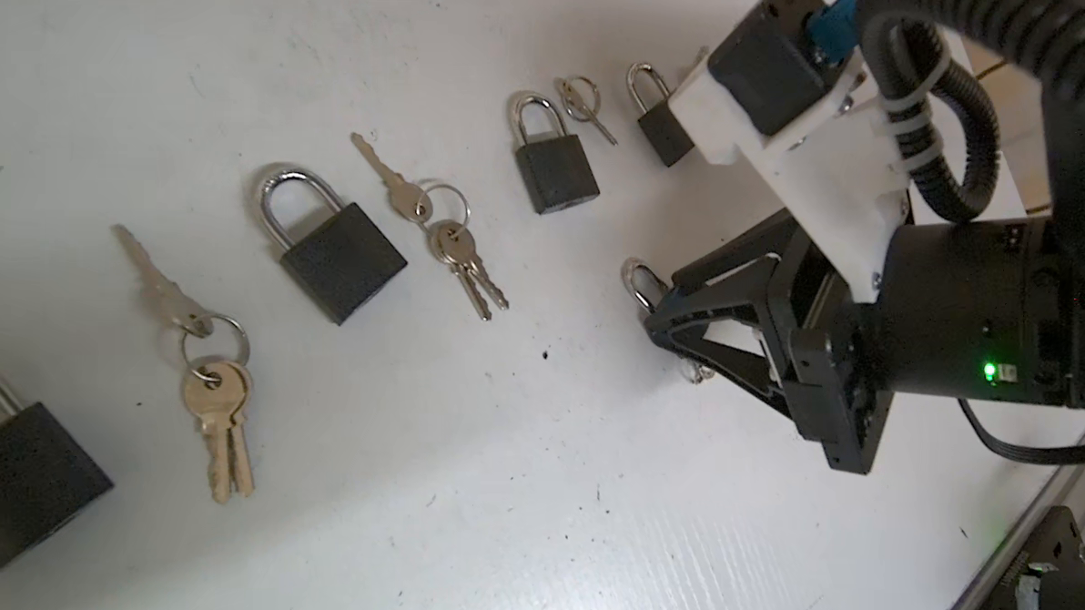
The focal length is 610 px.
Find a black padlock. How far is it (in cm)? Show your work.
Location: (560, 179)
Opposite edges: (525, 93), (569, 206)
Size in the image = √((569 - 525)² + (206 - 93)²) = 121 px
Physical size ≈ 5.6 cm
Depth = focal length · physical size / size in the image = 610 · 5.6 / 121 = 28.2 cm
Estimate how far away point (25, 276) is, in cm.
17.1
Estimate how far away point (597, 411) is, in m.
0.266
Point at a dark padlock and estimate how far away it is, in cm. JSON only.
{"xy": [14, 483], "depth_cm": 15.4}
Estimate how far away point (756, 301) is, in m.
0.217
